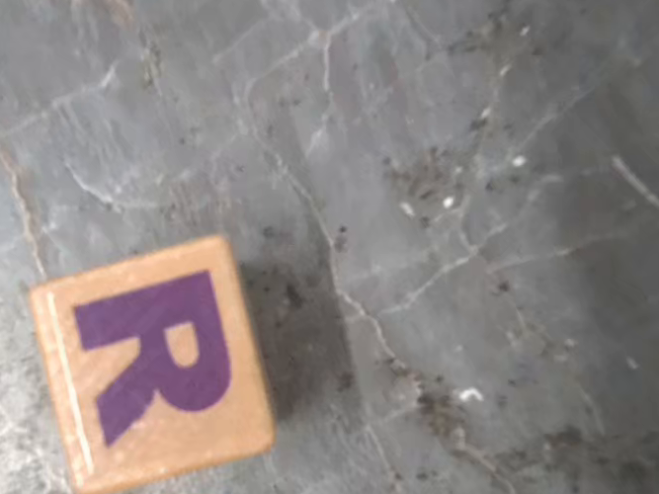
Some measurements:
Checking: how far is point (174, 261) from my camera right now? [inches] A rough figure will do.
4 in, roughly.

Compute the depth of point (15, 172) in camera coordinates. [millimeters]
I'd estimate 125 mm.

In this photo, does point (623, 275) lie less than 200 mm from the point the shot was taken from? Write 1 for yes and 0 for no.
1

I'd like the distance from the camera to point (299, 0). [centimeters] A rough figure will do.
The depth is 13 cm.

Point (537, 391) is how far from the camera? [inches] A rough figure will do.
Estimated at 5 in.

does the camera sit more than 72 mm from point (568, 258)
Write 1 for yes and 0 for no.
1

